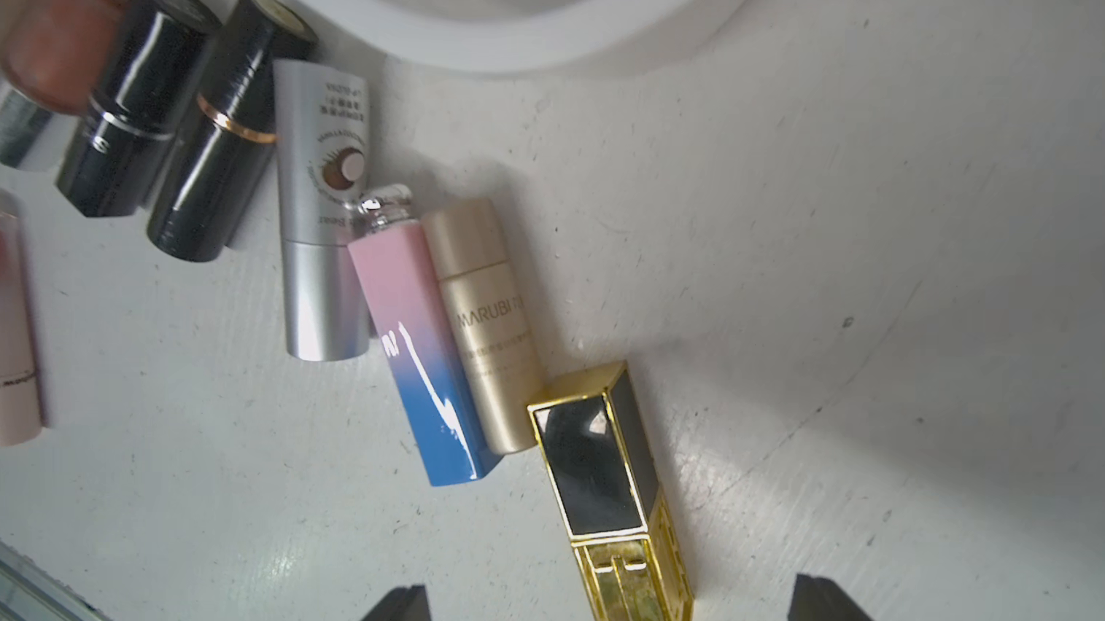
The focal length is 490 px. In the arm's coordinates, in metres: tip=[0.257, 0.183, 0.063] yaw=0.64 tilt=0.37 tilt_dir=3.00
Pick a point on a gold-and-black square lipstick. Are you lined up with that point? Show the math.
Gold-and-black square lipstick: pixel (607, 486)
Spot straight below the gripper: (616, 501)
Error right in the image ≈ -0.002 m
Error up in the image ≈ 0.004 m
Image right, in the arm's axes = (cos(yaw), sin(yaw)) = (cos(0.64), sin(0.64)) = (0.802, 0.597)
Image up, in the arm's axes = (-sin(yaw), cos(yaw)) = (-0.597, 0.802)
Move = error right × image right + error up × image up = -0.002 × (0.802, 0.597) + 0.004 × (-0.597, 0.802) = (-0.004, 0.002) m
Goal = tip + move = (0.257, 0.183) + (-0.004, 0.002) = (0.253, 0.185) m
Length of the move = √((-0.004)² + 0.002²) = 0.004 m
Lined up (within 0.02 m)? 0.004 < 0.02, so yes
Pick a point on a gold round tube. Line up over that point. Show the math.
Gold round tube: pixel (493, 328)
Spot straight below the gripper: (616, 501)
Error right in the image ≈ -0.035 m
Error up in the image ≈ 0.040 m
Image right, in the arm's axes = (cos(yaw), sin(yaw)) = (cos(0.64), sin(0.64)) = (0.802, 0.597)
Image up, in the arm's axes = (-sin(yaw), cos(yaw)) = (-0.597, 0.802)
Move = error right × image right + error up × image up = -0.035 × (0.802, 0.597) + 0.040 × (-0.597, 0.802) = (-0.052, 0.011) m
Goal = tip + move = (0.257, 0.183) + (-0.052, 0.011) = (0.205, 0.194) m
Length of the move = √((-0.052)² + 0.011²) = 0.053 m
Lined up before moving (within 0.02 m)? 0.053 ≥ 0.02, so no
